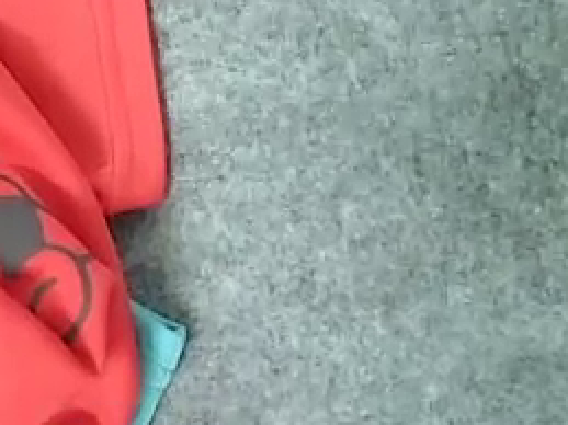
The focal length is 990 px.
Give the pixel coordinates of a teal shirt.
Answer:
(152, 371)

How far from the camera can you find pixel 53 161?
0.229 metres

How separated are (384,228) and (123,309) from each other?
77 millimetres

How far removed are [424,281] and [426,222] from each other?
1.5cm

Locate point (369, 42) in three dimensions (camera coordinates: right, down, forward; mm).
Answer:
(22, -43, 264)

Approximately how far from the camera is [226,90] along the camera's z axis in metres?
0.264

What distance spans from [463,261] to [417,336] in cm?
2.3

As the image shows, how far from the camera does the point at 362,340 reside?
26.4cm

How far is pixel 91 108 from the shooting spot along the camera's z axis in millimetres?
255

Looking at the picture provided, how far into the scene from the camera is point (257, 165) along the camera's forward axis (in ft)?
0.867

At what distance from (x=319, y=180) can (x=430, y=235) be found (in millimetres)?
32

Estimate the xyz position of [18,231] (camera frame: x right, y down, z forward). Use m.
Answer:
(-0.058, 0.004, 0.216)

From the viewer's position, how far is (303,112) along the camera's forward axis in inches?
10.40

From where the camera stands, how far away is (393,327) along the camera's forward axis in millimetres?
264

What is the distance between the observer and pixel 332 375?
264 millimetres
